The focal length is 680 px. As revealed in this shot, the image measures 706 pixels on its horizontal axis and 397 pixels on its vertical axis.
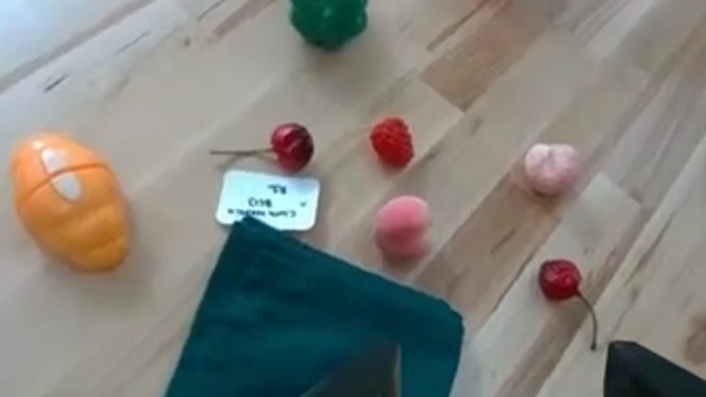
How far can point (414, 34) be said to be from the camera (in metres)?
0.452

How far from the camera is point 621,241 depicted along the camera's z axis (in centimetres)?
39.7

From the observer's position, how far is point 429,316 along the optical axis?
0.337 m

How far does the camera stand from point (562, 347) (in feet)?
1.162

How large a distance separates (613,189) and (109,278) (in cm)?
29.3

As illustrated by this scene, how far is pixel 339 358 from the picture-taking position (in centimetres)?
32.2

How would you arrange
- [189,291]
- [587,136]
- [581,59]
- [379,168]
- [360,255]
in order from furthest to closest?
[581,59]
[587,136]
[379,168]
[360,255]
[189,291]

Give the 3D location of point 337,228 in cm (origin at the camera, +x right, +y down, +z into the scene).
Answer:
(-0.7, 1.7, 36.9)

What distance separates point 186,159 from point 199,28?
3.59 inches

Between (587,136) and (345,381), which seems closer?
(345,381)

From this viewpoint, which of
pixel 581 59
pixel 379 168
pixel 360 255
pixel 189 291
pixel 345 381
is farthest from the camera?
pixel 581 59

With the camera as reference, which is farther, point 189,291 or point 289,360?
point 189,291

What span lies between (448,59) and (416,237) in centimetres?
15.0

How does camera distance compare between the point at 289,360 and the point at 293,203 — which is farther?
the point at 293,203

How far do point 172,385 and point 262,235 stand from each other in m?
0.082

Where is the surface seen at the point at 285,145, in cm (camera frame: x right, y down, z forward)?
(-3.4, -2.8, 37.3)

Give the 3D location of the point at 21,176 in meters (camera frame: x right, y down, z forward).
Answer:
(-0.145, -0.009, 0.326)

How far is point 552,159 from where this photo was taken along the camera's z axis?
1.269 ft

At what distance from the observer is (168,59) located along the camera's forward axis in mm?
407

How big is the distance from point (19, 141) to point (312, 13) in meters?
0.166

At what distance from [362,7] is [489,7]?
0.112 m

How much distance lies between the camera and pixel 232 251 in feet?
1.091

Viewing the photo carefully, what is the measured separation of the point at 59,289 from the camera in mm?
330
